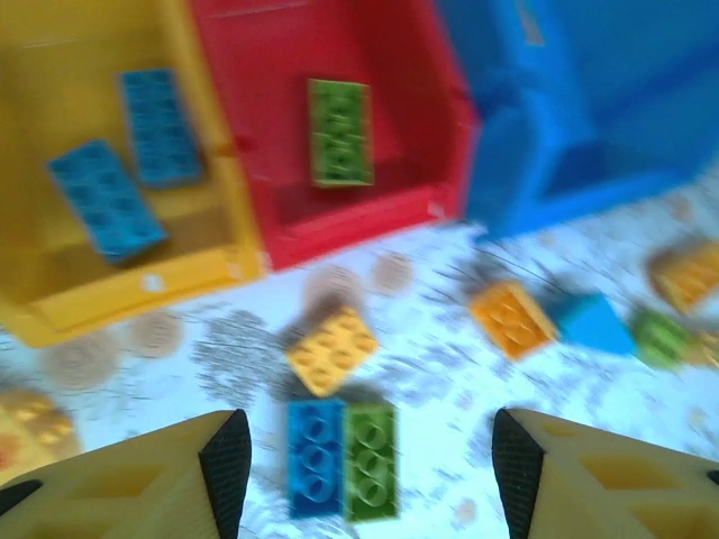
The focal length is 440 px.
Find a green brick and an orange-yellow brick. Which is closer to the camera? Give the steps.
Green brick: pixel (371, 474), depth ≈ 25.0 cm
Orange-yellow brick: pixel (515, 322), depth ≈ 27.6 cm
Comparison: 25.0 < 27.6
Closer: green brick
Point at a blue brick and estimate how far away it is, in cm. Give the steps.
Location: (91, 176)
Endpoints: (74, 149), (139, 253)
Apparent size = √((139 - 74)² + (253 - 149)²) = 123 px
Physical size ≈ 6.4 cm
Depth = focal length · physical size / apparent size = 440 · 6.4 / 123 = 22.9 cm
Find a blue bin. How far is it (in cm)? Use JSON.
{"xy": [595, 92], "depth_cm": 31.9}
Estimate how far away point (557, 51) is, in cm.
33.0
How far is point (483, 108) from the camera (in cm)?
22.0
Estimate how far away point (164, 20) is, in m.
0.198
